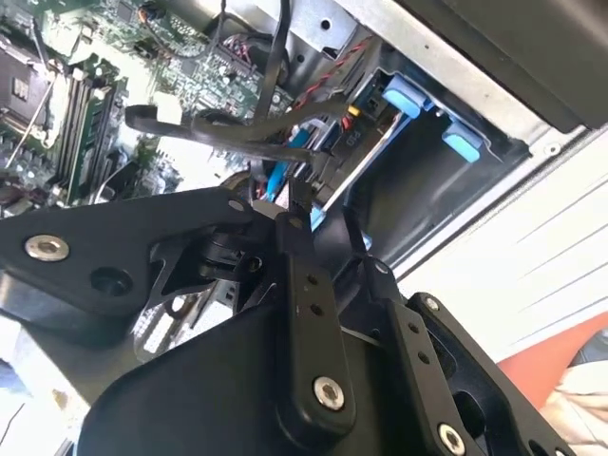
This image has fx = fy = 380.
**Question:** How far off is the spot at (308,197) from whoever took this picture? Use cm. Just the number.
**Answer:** 14.2

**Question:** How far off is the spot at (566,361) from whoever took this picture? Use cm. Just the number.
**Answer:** 59.9

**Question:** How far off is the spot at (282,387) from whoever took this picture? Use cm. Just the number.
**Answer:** 6.6

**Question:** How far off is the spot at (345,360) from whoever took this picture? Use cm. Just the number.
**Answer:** 7.3

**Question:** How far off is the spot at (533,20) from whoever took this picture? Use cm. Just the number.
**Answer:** 11.5

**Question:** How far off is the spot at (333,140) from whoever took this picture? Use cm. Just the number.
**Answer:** 17.7

